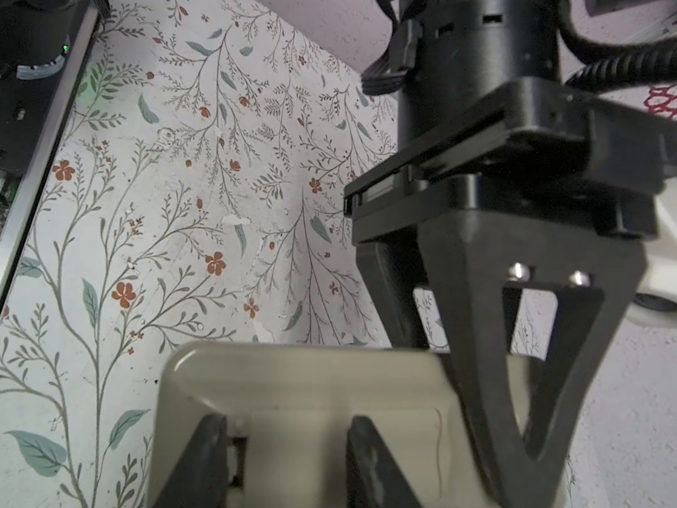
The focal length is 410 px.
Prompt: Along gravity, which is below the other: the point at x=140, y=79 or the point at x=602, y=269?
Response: The point at x=140, y=79.

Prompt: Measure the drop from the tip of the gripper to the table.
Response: 0.197m.

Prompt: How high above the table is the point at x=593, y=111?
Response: 0.269m.

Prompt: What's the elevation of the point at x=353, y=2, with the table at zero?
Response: 0.038m.

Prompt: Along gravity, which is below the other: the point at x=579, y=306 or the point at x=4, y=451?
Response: The point at x=4, y=451.

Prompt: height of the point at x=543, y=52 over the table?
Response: 0.261m.

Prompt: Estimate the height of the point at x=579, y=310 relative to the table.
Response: 0.240m.

